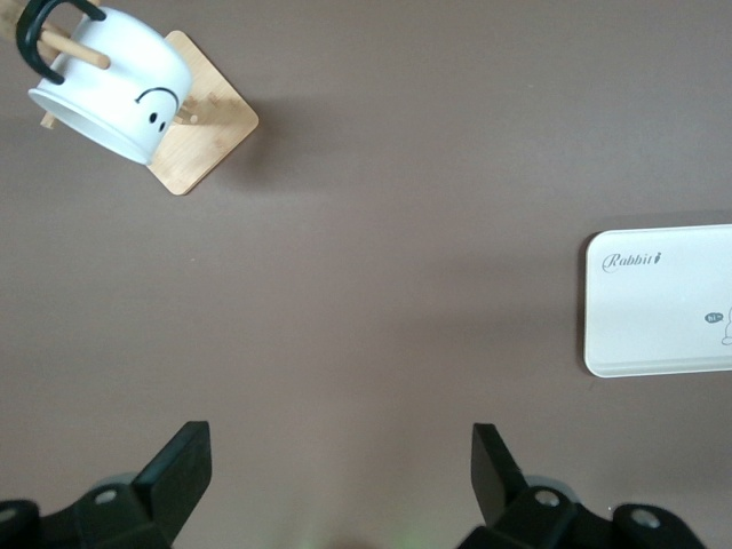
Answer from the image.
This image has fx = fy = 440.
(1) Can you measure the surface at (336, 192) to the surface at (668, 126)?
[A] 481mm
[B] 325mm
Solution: A
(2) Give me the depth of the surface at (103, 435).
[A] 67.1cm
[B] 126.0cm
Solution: A
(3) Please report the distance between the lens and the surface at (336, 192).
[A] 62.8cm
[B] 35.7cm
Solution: A
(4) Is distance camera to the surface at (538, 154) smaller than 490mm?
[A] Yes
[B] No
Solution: B
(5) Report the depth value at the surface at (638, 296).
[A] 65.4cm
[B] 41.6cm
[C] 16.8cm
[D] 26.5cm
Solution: A
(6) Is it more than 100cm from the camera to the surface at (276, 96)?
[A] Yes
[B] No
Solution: B
